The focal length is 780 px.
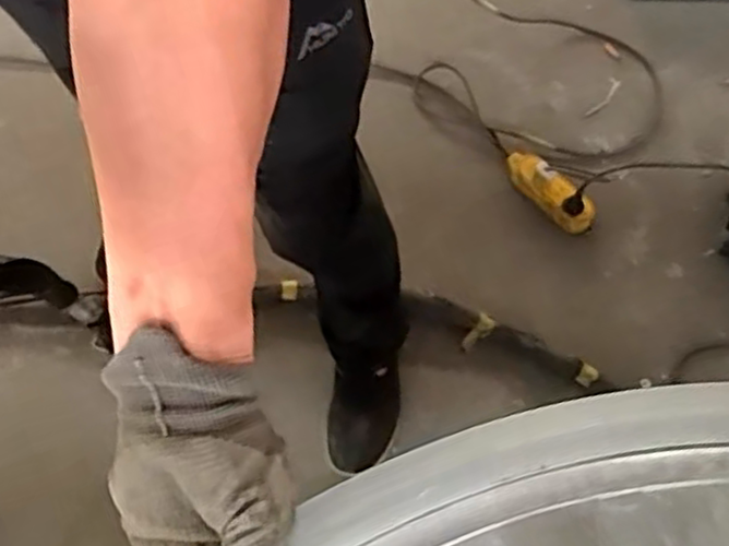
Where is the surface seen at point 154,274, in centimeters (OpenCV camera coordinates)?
(-9.6, 0.1, 35.5)

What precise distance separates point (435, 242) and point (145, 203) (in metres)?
1.00

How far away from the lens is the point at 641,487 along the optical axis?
0.41 m

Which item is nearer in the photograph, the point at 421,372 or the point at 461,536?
the point at 461,536

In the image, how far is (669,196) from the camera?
1.30 meters

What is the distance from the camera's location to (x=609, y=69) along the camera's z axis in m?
1.44

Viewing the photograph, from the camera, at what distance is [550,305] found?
4.146ft

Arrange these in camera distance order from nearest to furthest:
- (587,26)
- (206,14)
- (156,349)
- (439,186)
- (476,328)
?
(206,14), (156,349), (476,328), (439,186), (587,26)

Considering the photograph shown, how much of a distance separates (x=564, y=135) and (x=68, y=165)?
88.5 cm

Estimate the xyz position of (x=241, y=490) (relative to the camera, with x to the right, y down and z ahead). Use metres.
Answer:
(-0.056, 0.099, 0.353)

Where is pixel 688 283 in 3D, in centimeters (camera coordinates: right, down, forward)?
(50.7, 1.6, 122.4)

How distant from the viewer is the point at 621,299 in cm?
124.2

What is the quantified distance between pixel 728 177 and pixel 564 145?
268 millimetres

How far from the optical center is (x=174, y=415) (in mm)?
364

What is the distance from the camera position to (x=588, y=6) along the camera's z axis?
1517mm

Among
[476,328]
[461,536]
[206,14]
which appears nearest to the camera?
[206,14]

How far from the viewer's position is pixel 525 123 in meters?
1.39

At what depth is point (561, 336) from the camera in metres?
1.25

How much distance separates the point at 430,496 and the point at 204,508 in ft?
0.35

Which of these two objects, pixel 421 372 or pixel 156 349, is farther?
pixel 421 372

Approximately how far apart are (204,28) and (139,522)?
0.23 meters

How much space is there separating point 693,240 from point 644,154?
185mm

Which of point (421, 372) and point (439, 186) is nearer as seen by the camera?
point (421, 372)
